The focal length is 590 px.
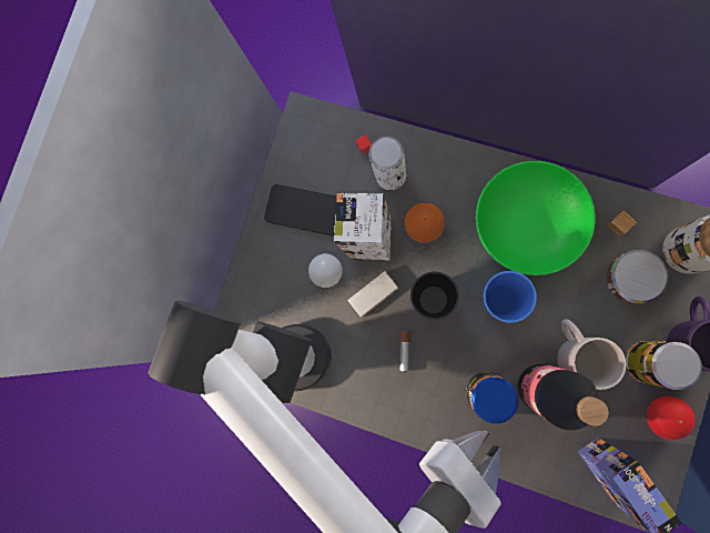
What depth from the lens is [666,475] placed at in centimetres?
91.3

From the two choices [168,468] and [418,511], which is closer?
[418,511]

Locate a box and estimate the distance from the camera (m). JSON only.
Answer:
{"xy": [629, 486], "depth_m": 0.754}

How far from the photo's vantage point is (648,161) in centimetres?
140.8

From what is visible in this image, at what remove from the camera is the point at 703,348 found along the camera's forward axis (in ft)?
3.030

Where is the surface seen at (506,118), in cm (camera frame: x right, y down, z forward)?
(37.0, -36.1, 143.0)

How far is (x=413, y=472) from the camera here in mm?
1555

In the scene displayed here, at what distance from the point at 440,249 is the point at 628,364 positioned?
345mm

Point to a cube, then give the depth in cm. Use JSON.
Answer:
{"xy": [621, 223], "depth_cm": 93.8}

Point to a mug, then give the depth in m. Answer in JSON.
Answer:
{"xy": [591, 358], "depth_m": 0.942}

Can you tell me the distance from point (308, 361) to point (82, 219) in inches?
15.44

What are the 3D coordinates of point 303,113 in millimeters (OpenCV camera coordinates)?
(-93, -274, 1051)

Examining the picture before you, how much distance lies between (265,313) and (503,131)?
2.803ft

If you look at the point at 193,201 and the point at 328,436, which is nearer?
the point at 193,201

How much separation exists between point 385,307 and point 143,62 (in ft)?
1.717

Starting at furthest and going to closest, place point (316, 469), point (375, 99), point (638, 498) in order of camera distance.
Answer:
point (375, 99), point (638, 498), point (316, 469)

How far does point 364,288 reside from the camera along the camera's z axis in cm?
98.1

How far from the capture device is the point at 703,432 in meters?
1.188

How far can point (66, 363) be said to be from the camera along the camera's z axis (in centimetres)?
76.0

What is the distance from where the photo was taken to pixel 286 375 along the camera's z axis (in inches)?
31.27
